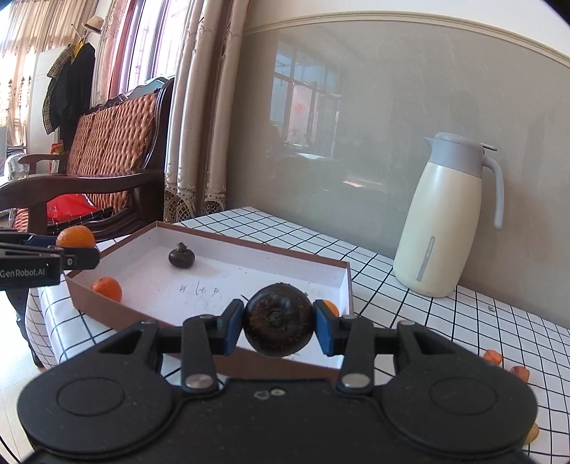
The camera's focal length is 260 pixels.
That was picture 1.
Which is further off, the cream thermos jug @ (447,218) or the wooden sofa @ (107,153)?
The wooden sofa
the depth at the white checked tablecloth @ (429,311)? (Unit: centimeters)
About 36.9cm
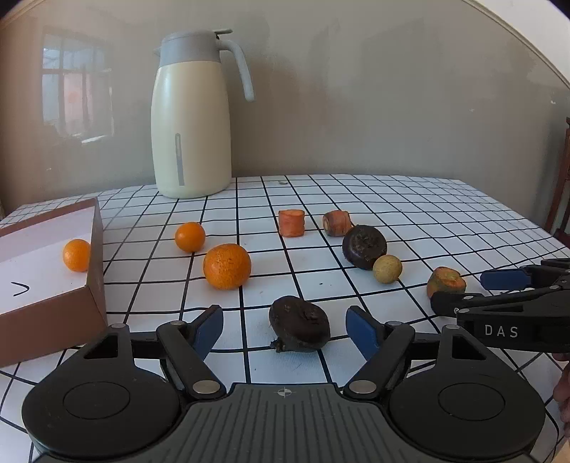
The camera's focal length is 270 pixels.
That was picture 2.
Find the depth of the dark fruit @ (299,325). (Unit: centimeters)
About 15.4cm
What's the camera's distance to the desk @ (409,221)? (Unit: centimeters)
About 34.8cm
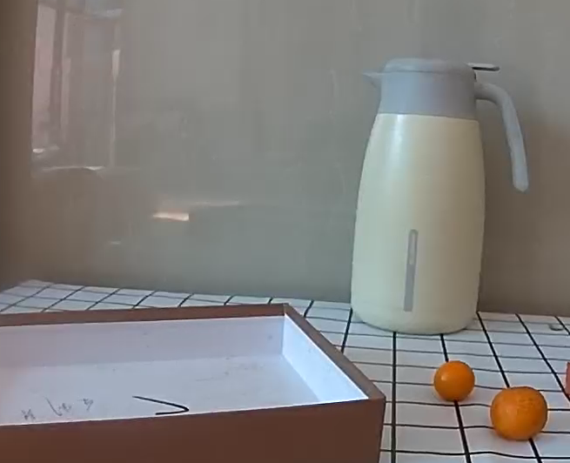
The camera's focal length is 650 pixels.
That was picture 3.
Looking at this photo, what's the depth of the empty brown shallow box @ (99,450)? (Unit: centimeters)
About 32.1cm
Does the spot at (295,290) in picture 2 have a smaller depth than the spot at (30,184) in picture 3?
Yes
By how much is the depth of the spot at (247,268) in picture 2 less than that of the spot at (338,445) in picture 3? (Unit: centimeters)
14.6cm
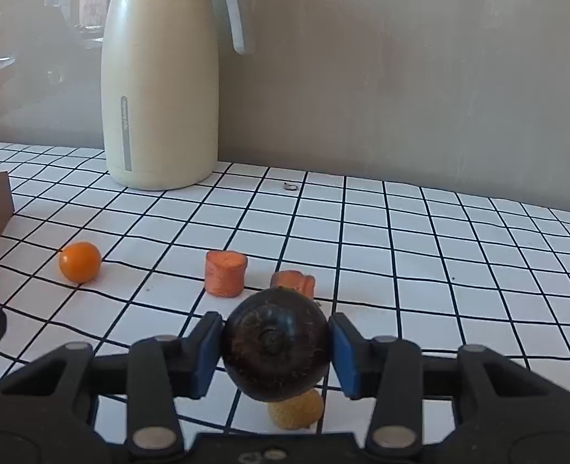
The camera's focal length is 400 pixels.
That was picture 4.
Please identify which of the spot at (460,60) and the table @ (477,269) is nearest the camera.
The table @ (477,269)
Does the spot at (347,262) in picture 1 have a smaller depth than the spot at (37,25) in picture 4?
Yes
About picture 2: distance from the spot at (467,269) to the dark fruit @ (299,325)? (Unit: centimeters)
About 21.6cm
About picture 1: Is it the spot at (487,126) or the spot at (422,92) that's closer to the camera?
The spot at (487,126)
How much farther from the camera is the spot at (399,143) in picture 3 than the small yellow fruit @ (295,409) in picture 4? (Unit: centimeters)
43.8cm
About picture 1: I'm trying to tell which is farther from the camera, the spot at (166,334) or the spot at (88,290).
The spot at (88,290)
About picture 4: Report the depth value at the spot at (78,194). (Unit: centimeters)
About 41.1cm
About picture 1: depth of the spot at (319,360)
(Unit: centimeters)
About 26.2cm
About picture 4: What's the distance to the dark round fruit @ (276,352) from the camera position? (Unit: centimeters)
About 12.7cm
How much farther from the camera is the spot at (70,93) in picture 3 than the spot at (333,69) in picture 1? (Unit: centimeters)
28.0cm
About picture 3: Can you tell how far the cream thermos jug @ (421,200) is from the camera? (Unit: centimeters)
About 61.8cm
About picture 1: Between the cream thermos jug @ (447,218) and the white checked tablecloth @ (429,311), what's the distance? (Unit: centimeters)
About 15.0cm
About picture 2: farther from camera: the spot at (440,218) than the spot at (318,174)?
No
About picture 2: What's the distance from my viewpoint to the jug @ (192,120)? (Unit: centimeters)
About 34.2cm
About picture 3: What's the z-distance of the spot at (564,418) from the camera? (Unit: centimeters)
About 43.6cm
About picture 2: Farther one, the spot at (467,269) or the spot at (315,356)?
The spot at (467,269)
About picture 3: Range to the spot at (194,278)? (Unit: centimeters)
About 81.0cm
